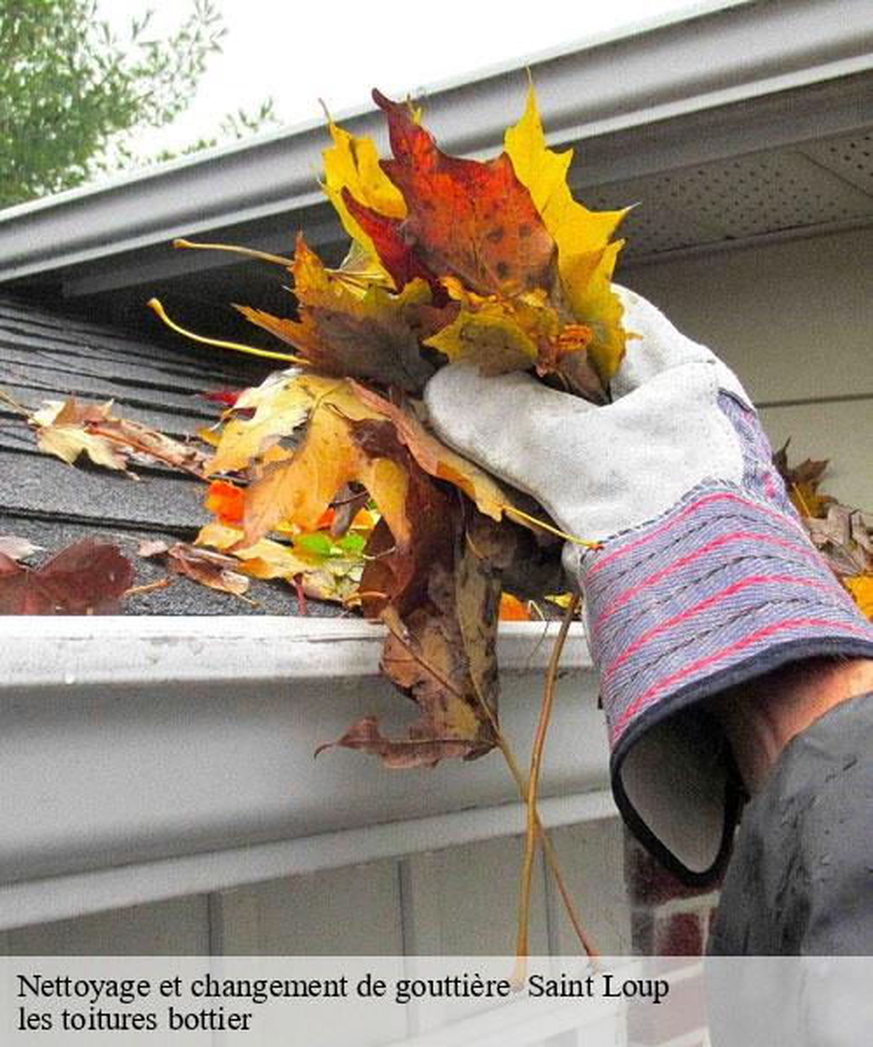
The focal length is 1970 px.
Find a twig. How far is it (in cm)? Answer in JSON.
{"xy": [522, 793], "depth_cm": 83.0}
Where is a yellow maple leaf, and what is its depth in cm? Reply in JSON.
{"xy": [571, 238], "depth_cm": 82.5}
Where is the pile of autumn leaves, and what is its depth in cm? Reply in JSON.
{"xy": [369, 391], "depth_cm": 82.4}
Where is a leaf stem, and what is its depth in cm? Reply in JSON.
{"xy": [533, 801], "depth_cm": 80.5}
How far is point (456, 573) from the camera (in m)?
0.83
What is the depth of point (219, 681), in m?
0.78
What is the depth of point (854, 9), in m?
1.23
